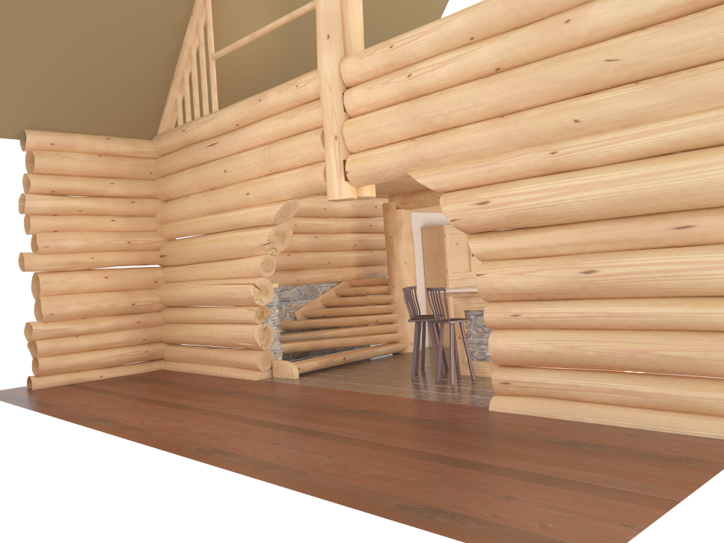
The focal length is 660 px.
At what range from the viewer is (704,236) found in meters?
5.74

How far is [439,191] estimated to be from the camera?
25.7 feet

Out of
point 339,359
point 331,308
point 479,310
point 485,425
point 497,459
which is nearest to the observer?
point 497,459

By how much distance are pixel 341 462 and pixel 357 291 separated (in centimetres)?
768

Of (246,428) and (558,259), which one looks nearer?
(558,259)

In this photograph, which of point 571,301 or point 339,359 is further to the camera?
point 339,359

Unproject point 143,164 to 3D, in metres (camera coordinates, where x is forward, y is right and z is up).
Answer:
(12.50, -4.12, 2.02)

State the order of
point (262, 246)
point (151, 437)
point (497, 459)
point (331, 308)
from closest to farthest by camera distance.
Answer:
point (497, 459), point (151, 437), point (262, 246), point (331, 308)

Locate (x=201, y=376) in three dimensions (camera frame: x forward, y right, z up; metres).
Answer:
(11.36, -2.74, -1.80)

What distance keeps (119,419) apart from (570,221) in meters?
5.74

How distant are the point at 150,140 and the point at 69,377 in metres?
4.61

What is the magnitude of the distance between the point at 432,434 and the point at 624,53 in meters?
3.97

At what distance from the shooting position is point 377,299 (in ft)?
42.3

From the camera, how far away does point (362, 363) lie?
455 inches

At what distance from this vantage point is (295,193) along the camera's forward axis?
31.8ft

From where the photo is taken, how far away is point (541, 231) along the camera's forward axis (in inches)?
272

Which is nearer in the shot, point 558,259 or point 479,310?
point 558,259

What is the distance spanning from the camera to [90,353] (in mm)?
11801

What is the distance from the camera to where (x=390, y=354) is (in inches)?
498

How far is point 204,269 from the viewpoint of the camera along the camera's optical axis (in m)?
11.7

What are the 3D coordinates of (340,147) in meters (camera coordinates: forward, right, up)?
(8.87, -0.29, 1.66)

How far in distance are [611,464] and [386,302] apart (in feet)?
26.2

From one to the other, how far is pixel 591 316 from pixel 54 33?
921cm
